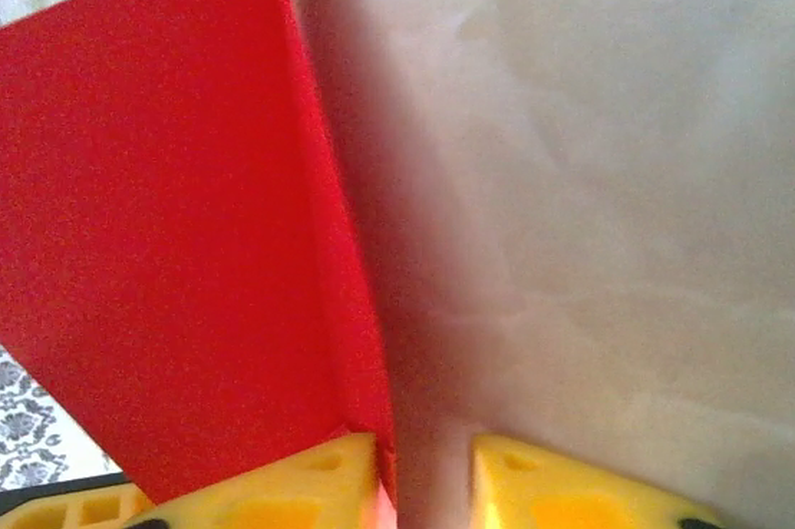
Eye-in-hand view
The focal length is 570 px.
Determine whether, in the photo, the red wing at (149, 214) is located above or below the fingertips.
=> In the photo, the red wing at (149, 214) is above the fingertips.
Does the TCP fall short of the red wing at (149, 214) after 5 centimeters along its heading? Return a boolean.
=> False
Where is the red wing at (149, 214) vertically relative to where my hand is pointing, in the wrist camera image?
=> Roughly 3.3 centimeters up.
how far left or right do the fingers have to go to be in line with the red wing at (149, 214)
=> That's 5.1 centimeters to the left.
